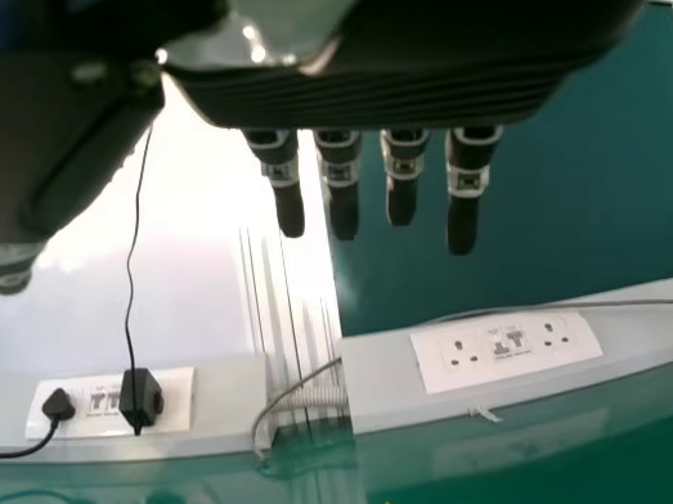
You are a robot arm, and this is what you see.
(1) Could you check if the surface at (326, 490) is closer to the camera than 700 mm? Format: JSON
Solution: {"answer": true}
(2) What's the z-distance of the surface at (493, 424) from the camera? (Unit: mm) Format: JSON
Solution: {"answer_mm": 461}
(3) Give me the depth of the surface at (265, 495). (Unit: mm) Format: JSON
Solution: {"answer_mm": 406}
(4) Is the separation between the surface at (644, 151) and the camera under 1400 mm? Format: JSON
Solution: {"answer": true}
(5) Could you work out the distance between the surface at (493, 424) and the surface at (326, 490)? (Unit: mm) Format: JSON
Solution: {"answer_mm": 183}
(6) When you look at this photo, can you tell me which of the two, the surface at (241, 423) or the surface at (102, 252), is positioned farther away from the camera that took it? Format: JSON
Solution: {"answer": "surface at (102, 252)"}
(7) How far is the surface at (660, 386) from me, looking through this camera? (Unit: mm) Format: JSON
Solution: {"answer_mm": 451}
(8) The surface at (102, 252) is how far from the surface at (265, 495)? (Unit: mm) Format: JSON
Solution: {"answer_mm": 384}
